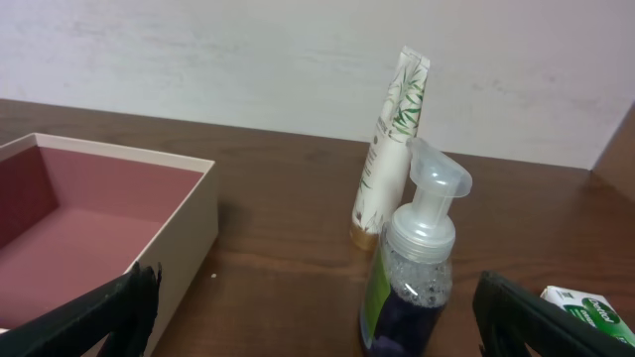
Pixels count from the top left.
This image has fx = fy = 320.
sideways and up-down gripper shift to the green box at 585,307 = 239 millimeters right, 151 millimeters down
the white leaf-printed tube at 391,139 lateral displacement from the fingertips = 68 millimeters right
the pump bottle at 412,268 left-right relation to gripper = right
camera range to the green box at 585,307 = 282 millimeters
